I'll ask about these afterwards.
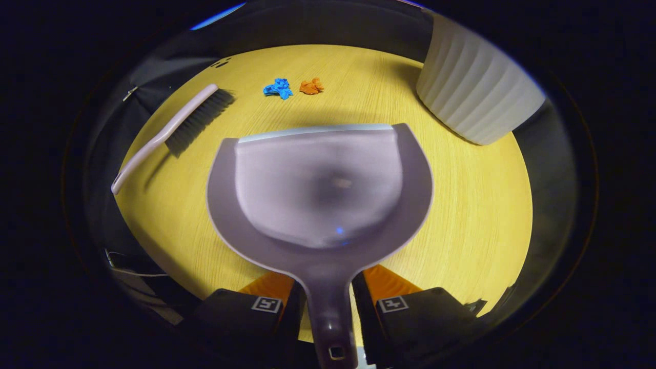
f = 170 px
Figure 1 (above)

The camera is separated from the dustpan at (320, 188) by 6.4 inches.
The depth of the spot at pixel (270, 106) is 8.0 inches.
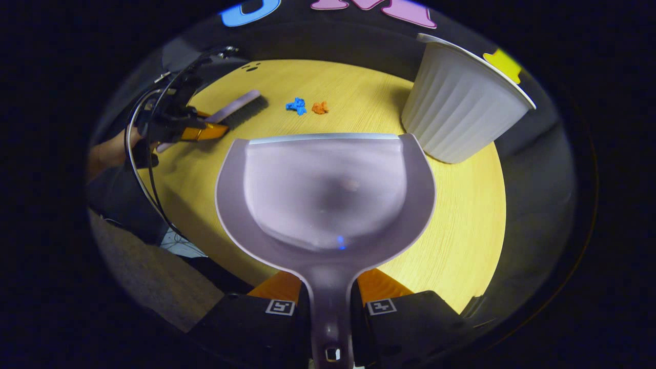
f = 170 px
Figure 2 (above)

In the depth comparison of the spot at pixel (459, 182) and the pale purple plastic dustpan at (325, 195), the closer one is the pale purple plastic dustpan at (325, 195).
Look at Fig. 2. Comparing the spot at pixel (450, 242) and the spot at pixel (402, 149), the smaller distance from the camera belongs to the spot at pixel (402, 149).
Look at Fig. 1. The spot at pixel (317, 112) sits 7.7 inches from the camera.
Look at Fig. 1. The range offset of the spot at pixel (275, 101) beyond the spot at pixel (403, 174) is 1.7 inches.
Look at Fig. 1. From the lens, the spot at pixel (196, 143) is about 7.5 inches away.
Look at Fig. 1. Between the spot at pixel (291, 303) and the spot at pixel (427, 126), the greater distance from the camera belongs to the spot at pixel (427, 126).
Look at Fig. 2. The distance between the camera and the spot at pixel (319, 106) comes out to 11.9 inches.
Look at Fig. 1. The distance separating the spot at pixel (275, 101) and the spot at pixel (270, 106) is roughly 0.6 inches.
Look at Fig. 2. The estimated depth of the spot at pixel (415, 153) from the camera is 6.1 inches.
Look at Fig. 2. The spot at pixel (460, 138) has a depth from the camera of 7.2 inches.
